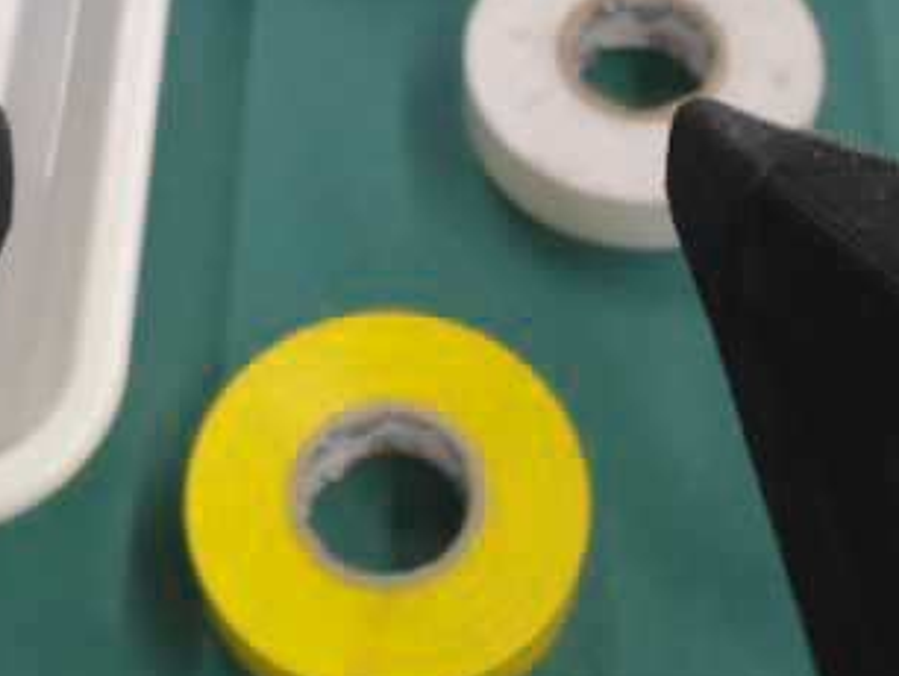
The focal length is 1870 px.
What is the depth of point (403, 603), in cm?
33.1
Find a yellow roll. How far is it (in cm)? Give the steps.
Location: (365, 383)
Edge pixels: (186, 507), (589, 507)
Apparent size = 589 − 186 = 403 px
Physical size ≈ 7.3 cm
Distance = focal length × physical size ÷ apparent size = 1870 × 7.3 ÷ 403 = 33.9 cm
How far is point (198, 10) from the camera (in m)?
0.43
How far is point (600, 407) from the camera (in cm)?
37.2
